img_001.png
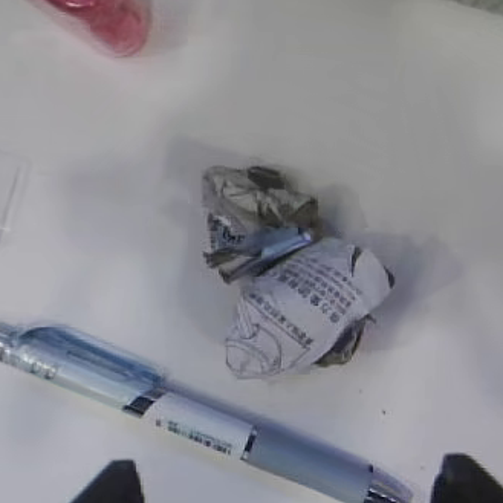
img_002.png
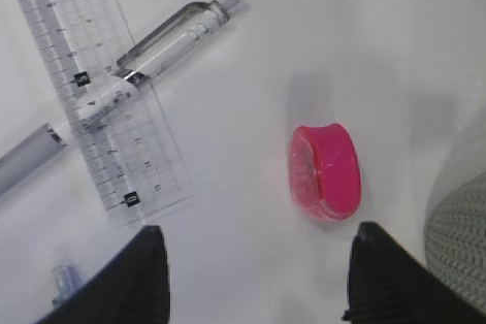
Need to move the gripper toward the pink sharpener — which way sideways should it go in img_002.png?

right

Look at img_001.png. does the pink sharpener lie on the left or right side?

left

